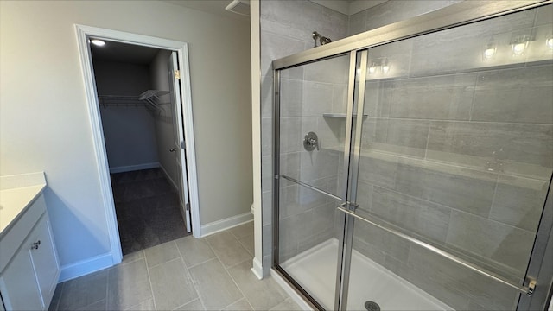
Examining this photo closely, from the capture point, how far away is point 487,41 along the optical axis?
4.31ft

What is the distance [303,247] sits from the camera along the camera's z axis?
7.02ft

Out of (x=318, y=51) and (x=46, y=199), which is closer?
(x=318, y=51)

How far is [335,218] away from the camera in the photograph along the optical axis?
204cm

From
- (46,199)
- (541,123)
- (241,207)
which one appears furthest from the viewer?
(241,207)

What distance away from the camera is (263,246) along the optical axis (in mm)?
1885

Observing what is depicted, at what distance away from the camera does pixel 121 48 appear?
3.53 meters

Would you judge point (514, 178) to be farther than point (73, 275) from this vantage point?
No

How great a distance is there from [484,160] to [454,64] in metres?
0.65

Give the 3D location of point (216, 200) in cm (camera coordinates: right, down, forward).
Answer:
(-70, 53, 256)

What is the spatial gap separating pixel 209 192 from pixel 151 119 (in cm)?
367

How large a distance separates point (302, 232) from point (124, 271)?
166 centimetres

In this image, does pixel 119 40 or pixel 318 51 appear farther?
pixel 119 40

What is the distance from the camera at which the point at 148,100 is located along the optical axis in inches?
175

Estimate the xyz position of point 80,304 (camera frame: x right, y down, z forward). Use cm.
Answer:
(-146, 112, 164)

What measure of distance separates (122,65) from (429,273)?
6.08 metres

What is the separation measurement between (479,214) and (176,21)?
9.18 feet

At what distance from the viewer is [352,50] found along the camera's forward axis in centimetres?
115

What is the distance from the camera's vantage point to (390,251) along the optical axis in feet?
6.47

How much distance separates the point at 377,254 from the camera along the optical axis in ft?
6.80

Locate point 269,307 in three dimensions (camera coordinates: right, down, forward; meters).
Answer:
(-0.06, 1.14, 1.66)

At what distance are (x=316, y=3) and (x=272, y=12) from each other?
1.58ft

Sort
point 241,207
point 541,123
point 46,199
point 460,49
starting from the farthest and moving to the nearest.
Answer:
point 241,207 → point 46,199 → point 460,49 → point 541,123
